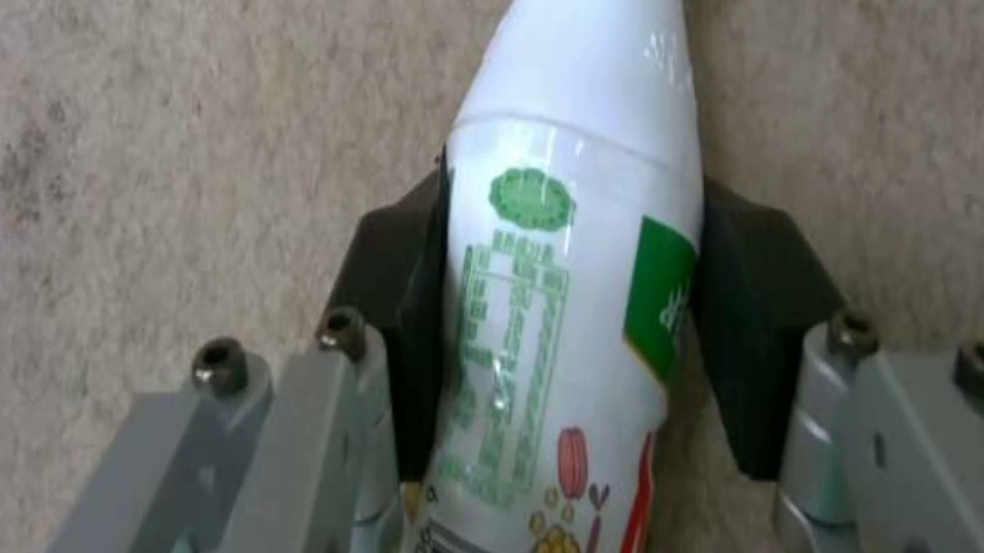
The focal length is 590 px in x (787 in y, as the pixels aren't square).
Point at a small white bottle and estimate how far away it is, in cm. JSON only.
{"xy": [571, 186], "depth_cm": 9.6}
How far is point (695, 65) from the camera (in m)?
0.131
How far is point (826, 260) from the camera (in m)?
0.120
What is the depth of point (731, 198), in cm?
10.9
